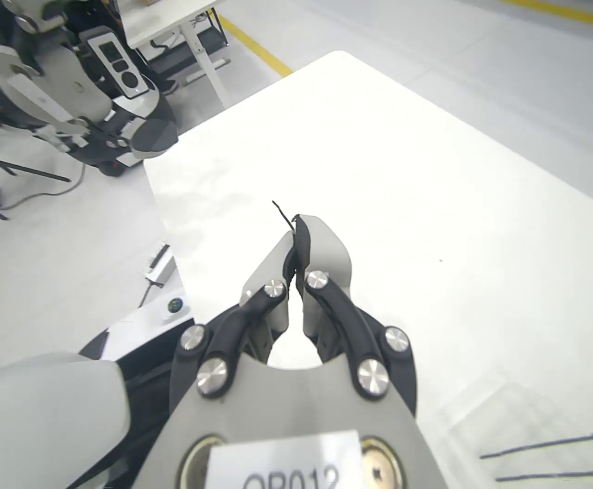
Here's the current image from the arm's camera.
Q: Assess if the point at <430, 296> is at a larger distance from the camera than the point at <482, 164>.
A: no
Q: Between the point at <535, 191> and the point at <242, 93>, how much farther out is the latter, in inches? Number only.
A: 49.1
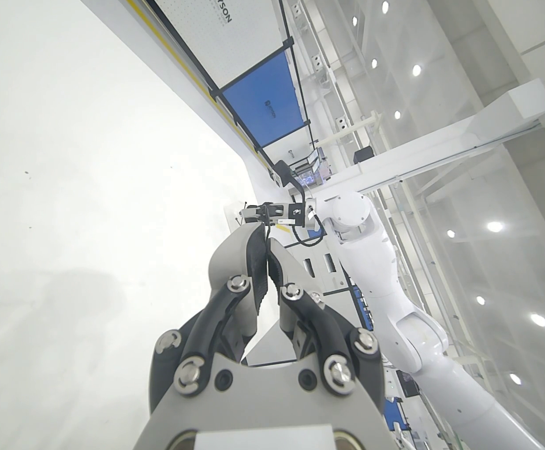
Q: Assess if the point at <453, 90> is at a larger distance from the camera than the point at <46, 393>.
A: yes
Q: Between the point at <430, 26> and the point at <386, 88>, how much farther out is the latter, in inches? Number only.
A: 39.0
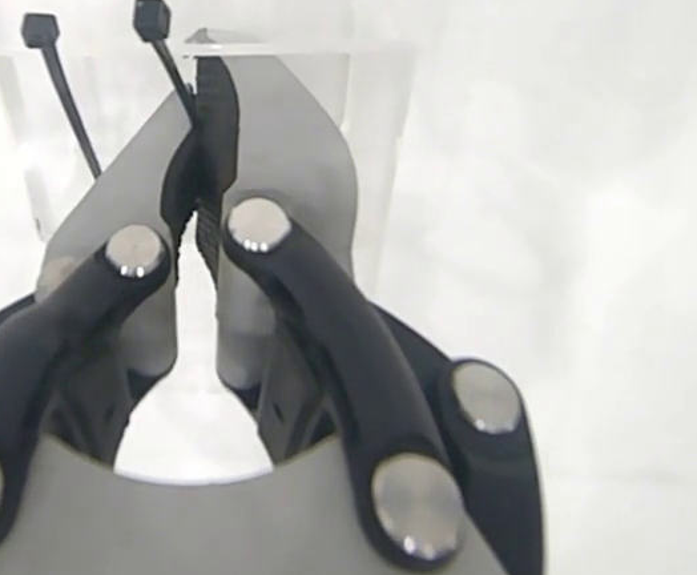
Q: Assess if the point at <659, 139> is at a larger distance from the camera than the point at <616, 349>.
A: no
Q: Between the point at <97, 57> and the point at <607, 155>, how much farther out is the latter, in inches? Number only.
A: 1.2
